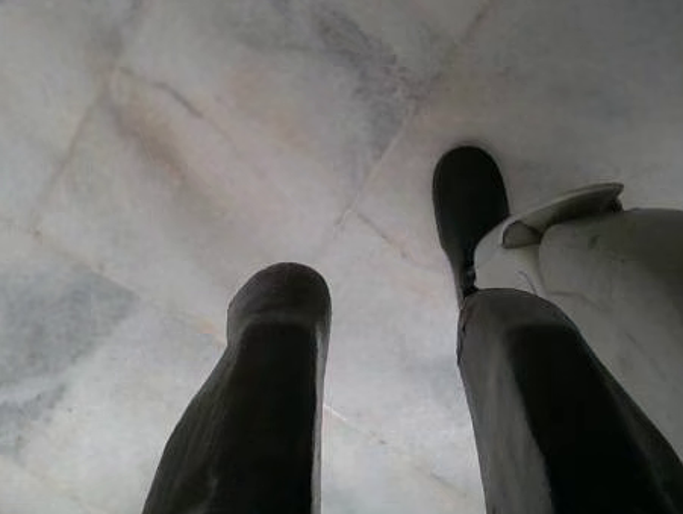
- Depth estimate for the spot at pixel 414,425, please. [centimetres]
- I'd say 67.0 cm.
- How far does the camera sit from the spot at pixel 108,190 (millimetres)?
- Somewhere near 650 mm.
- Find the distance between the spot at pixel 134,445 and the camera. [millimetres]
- Around 702 mm.
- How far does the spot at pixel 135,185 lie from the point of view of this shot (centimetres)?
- Close to 64.7 cm.
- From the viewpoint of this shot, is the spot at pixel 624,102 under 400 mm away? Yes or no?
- no
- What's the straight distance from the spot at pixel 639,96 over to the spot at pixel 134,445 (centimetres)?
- Best guess: 64.9 cm.
